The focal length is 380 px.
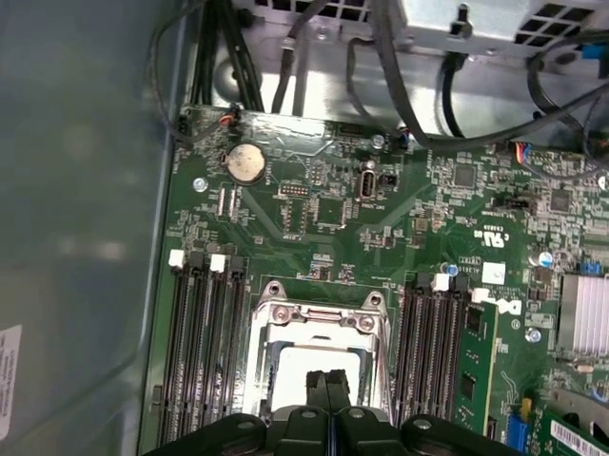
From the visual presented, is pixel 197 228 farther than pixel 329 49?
No

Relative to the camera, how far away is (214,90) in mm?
227

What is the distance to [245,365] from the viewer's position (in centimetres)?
20.4

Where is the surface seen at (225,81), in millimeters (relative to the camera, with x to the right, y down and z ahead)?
(-47, -92, 226)

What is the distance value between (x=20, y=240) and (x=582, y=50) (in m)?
0.298

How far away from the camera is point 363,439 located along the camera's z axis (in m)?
0.097

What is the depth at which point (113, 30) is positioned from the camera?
0.133 metres

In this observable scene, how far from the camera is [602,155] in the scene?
8.37 inches

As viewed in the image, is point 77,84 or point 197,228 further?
point 197,228

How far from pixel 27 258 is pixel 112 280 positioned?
0.186 ft

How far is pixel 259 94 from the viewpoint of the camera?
0.728ft

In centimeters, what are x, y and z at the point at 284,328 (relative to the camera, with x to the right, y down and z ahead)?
(-1.0, 5.1, 20.1)

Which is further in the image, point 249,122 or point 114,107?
point 249,122

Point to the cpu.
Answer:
[302, 367]

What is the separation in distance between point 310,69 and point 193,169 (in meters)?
0.093

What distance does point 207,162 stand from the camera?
208 mm

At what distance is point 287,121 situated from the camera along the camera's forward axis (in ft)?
0.692

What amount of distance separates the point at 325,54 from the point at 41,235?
0.186 m
